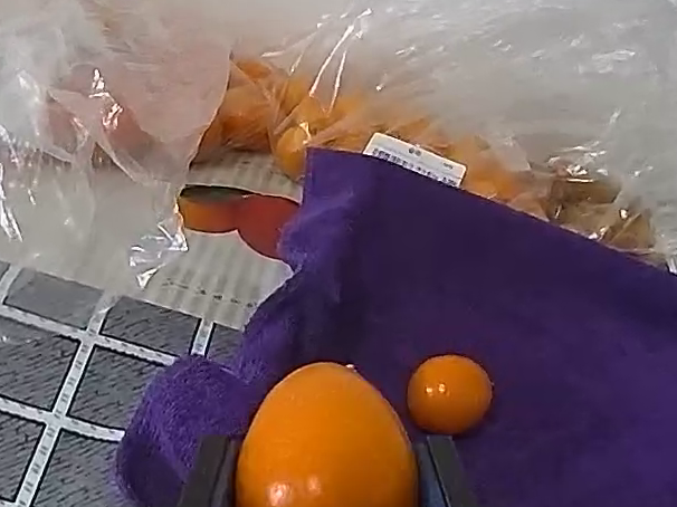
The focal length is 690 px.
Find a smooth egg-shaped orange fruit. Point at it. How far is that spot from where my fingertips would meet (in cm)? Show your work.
Where the fingertips would meet: pixel (324, 460), depth: about 13.1 cm
Smooth egg-shaped orange fruit: pixel (326, 470), depth: about 10.1 cm
Forward = object depth - fingertip depth = 10.1 - 13.1 = -3.0 cm
Right of the fingertips: about 0.0 cm
Down from the fingertips: about -0.6 cm
Distance = sqrt(forward^2 + right^2 + down^2) = sqrt((-3.0)^2 + 0.0^2 + (-0.6)^2) = 3.1 cm
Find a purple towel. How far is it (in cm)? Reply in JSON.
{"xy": [649, 404], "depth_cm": 30.5}
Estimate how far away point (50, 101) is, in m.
0.30
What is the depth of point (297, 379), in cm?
11.9
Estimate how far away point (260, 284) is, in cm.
32.0
